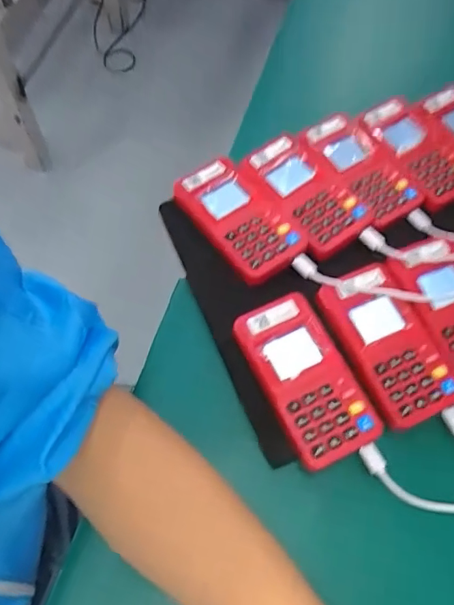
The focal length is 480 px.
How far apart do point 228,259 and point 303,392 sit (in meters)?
0.122

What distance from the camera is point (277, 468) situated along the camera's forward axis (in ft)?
1.130

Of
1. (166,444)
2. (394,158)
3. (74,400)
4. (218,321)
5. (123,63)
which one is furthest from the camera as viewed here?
(123,63)

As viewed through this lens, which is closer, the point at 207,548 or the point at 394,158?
the point at 207,548

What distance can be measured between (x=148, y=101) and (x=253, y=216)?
121.4cm

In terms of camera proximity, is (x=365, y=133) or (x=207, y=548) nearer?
(x=207, y=548)

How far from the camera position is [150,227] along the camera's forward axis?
1.838 metres

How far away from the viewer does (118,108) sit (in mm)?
1462

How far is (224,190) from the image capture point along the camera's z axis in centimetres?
41.2

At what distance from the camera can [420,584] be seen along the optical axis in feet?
1.023

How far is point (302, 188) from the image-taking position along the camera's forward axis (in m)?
0.413

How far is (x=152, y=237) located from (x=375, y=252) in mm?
1530

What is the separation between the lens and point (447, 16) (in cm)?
69.1

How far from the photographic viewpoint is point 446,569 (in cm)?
31.3

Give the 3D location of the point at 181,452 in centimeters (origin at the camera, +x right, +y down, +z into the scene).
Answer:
(-2.7, 8.9, 28.6)

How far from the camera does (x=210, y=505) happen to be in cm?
27.4

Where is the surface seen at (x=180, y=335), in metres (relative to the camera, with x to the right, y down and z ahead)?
(-0.038, 0.027, 0.398)

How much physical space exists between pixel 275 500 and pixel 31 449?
0.177 meters

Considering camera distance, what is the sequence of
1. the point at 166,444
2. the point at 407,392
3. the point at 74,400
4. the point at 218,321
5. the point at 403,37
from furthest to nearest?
the point at 403,37 → the point at 218,321 → the point at 407,392 → the point at 166,444 → the point at 74,400

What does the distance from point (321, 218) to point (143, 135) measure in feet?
4.201

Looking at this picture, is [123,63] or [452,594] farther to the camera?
[123,63]

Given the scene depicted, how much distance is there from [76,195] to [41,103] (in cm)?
30.5

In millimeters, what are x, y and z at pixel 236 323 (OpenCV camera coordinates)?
(7, 15, 359)
